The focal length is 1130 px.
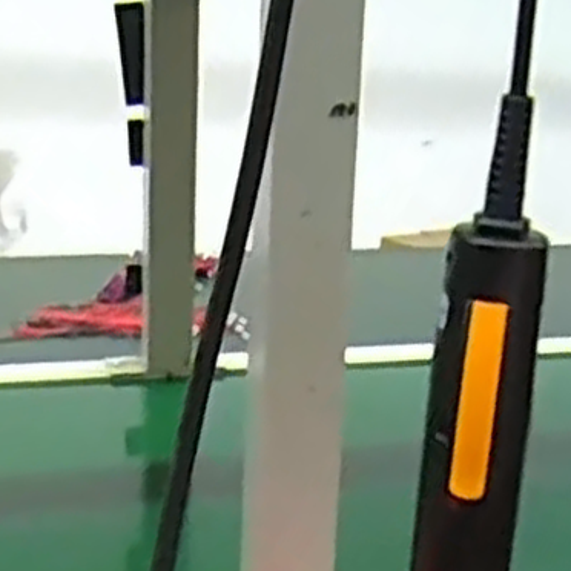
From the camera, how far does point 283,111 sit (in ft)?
1.696

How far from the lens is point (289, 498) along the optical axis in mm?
582

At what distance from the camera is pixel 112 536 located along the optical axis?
107.4cm

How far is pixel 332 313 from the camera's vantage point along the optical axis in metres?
0.540

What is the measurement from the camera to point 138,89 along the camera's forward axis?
38.20 inches

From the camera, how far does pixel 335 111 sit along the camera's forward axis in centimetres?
51.8

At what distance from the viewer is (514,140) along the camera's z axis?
340 millimetres

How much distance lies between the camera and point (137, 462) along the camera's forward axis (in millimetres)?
1050

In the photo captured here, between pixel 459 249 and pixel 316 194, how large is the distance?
0.633ft

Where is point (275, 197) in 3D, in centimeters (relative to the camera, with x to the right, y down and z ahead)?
(-0.4, -4.1, 52.0)

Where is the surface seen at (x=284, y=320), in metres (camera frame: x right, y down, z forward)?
(0.000, 0.016, 0.541)

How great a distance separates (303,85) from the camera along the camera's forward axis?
514 millimetres

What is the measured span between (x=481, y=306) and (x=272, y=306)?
8.24 inches

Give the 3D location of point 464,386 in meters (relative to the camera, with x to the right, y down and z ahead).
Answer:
(0.055, 0.031, 0.345)
